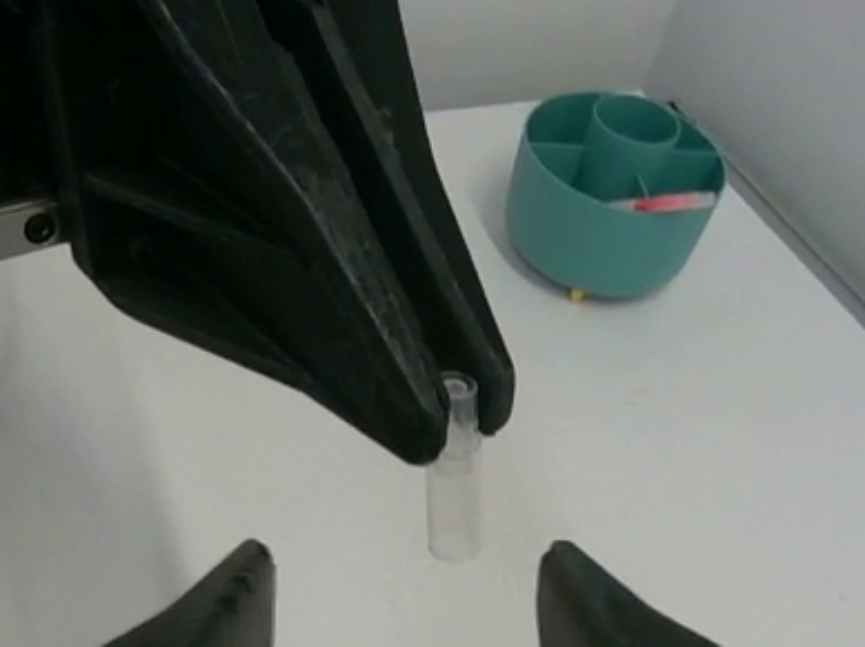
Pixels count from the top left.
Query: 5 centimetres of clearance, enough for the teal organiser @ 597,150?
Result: Nope
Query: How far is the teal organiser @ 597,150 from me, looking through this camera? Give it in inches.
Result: 23.7 inches.
